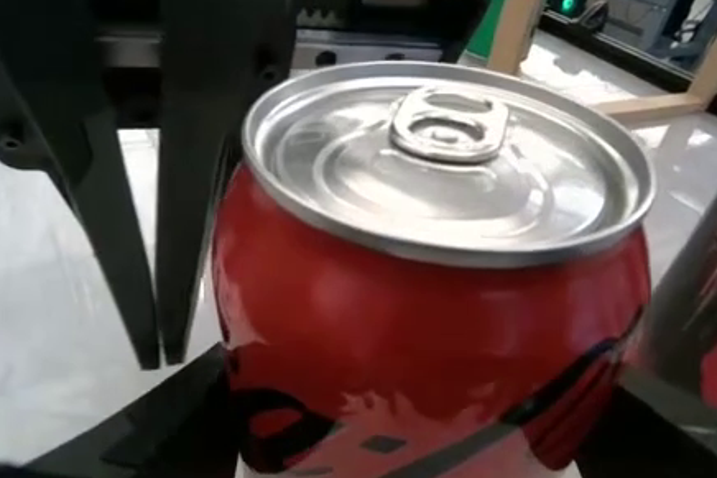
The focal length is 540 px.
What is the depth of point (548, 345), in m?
0.07
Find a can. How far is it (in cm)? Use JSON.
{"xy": [430, 245], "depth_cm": 6.1}
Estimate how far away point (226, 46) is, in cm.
10.7
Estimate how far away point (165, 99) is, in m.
0.11
